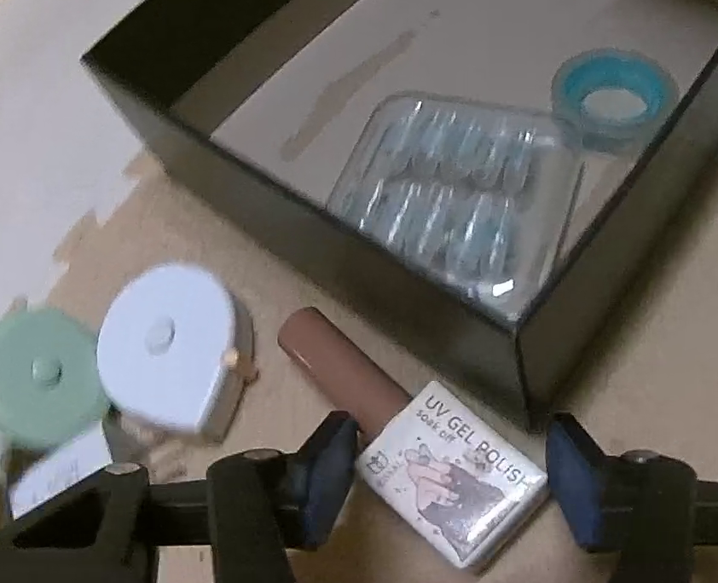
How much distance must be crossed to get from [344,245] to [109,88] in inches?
4.06

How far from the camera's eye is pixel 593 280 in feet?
0.437

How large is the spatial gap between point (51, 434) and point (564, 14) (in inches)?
9.53

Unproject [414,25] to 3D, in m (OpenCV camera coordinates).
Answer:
(0.020, -0.110, 0.248)

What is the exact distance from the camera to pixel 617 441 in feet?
0.512

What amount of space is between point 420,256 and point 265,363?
59 millimetres

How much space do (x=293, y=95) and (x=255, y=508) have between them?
0.191 m

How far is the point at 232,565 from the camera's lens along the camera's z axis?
74 millimetres

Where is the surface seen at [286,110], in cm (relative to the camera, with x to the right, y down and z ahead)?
(-3.0, -7.0, 24.2)

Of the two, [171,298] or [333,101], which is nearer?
[171,298]

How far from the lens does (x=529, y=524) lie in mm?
153

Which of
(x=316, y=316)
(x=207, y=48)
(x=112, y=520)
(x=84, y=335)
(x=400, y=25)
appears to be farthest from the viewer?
(x=400, y=25)

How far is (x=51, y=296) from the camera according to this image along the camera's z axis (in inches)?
9.37

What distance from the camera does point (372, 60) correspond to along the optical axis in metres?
0.243

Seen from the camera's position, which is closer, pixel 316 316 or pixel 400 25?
pixel 316 316

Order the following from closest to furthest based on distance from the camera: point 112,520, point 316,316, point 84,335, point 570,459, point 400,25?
point 112,520
point 570,459
point 316,316
point 84,335
point 400,25

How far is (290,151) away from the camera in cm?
23.2

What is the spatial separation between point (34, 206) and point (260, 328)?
14.6cm

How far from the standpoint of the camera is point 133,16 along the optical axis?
193 mm

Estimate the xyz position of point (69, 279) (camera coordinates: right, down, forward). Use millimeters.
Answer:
(-118, -4, 239)

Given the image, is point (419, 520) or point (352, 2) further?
point (352, 2)

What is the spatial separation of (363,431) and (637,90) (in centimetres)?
14.8

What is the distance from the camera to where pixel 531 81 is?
218 millimetres
